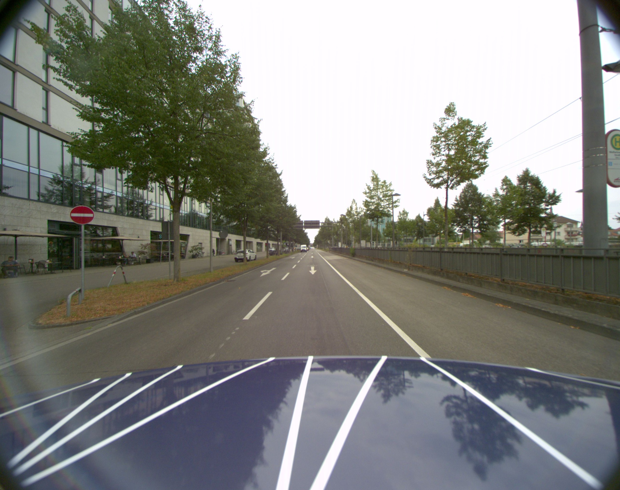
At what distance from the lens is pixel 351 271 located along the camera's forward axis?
14.0 m

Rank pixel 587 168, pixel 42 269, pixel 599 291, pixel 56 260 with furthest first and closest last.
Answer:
pixel 56 260
pixel 42 269
pixel 587 168
pixel 599 291

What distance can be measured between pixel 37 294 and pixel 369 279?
14.5 metres

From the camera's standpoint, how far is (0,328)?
5.25 meters

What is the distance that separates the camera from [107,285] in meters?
11.3

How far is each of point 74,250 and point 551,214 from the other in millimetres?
50376

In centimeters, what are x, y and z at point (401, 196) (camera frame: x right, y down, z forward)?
(596, -334, 1433)

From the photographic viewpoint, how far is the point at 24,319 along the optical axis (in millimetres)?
5934

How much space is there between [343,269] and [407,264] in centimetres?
465

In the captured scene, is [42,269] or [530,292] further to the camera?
[42,269]

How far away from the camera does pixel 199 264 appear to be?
24.1m

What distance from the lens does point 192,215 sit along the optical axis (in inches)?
1372

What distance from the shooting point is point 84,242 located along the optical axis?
1908cm

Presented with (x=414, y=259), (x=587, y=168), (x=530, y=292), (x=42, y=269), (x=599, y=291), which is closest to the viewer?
(x=599, y=291)

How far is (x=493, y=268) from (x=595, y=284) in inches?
91.3

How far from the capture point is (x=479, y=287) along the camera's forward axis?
21.8 feet

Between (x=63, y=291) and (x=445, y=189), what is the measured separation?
17199mm

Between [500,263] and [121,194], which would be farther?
[121,194]

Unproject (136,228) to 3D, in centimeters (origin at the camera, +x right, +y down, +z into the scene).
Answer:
(-1884, -201, 2355)

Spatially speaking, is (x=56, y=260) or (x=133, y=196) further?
(x=133, y=196)

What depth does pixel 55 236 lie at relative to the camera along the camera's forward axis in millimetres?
16184

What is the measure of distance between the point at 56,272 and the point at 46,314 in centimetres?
1456

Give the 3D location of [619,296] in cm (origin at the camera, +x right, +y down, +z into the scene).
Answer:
(527, 83, 373)
